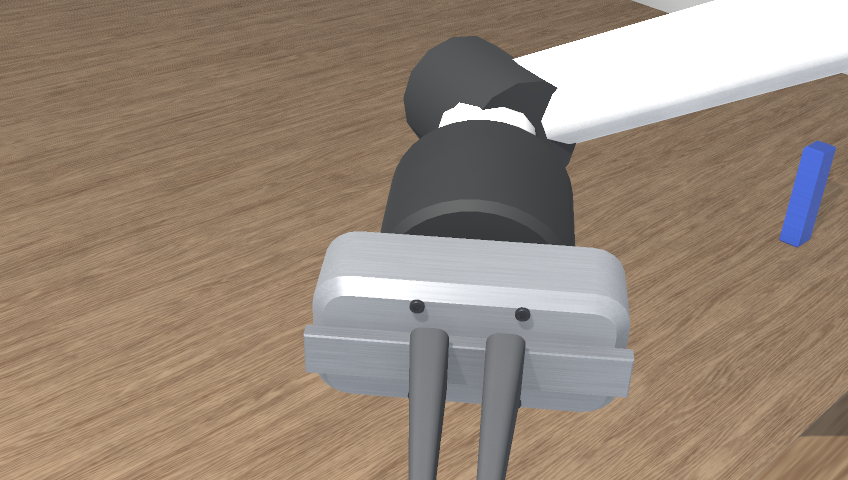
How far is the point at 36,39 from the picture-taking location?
3271mm

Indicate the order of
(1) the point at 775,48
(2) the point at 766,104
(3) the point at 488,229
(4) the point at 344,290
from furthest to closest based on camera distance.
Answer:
(2) the point at 766,104 → (1) the point at 775,48 → (3) the point at 488,229 → (4) the point at 344,290

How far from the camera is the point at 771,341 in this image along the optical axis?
81.22 inches

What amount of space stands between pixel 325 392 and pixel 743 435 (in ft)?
2.340

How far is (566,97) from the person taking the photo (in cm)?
46.1

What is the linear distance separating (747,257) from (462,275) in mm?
2139

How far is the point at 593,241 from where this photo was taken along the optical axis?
2.374 m

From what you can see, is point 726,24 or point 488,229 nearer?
point 488,229

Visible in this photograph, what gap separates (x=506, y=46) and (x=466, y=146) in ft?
10.645

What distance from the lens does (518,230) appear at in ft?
1.197

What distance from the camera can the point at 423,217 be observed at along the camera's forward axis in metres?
0.366

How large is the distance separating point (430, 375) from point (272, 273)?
6.058ft

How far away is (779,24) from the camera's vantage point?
438 mm

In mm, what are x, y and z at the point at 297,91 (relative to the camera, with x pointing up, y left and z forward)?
(428, 364, 3051)

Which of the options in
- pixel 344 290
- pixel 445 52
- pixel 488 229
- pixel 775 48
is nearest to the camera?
pixel 344 290

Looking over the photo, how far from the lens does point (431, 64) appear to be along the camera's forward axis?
0.491 metres

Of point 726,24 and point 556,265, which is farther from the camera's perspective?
point 726,24

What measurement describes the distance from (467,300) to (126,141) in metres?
2.451

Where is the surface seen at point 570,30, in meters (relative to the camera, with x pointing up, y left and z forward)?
(0.749, -0.524, 3.788)

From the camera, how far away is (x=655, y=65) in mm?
451

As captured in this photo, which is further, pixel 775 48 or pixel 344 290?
pixel 775 48

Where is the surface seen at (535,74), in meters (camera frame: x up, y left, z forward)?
(0.073, -0.049, 0.466)

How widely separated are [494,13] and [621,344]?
12.029 ft
